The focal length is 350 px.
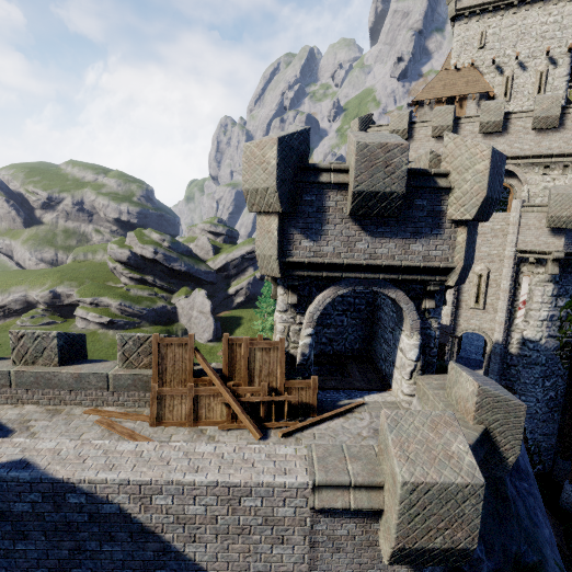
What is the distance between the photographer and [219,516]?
614cm

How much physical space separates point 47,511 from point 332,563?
5062mm

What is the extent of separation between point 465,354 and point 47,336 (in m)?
26.8

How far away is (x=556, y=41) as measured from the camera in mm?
30199

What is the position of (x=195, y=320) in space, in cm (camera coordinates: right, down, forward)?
(-1528, 582, 5987)

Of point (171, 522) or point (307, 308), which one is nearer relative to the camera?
point (171, 522)

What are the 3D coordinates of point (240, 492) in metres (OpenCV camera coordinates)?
(-0.78, 3.54, 6.06)

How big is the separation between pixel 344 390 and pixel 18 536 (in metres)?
8.61

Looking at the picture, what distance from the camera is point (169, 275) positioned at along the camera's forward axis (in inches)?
2535

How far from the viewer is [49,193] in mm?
78755

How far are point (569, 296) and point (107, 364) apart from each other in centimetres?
2408

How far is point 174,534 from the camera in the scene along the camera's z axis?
20.4ft

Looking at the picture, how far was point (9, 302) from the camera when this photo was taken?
197ft

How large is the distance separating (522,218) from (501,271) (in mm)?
3205

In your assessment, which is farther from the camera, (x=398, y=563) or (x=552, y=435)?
(x=552, y=435)

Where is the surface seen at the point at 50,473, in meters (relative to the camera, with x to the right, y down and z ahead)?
(-3.97, 3.17, 6.04)

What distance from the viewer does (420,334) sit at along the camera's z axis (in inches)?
402

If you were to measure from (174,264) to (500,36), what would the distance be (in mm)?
53289

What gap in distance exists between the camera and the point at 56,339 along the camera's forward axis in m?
10.1

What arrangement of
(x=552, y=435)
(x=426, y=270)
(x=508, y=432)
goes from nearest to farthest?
1. (x=508, y=432)
2. (x=426, y=270)
3. (x=552, y=435)

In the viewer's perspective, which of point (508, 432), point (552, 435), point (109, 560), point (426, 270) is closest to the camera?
point (109, 560)

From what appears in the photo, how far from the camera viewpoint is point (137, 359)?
10.2 metres

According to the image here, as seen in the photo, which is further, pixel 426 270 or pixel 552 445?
pixel 552 445
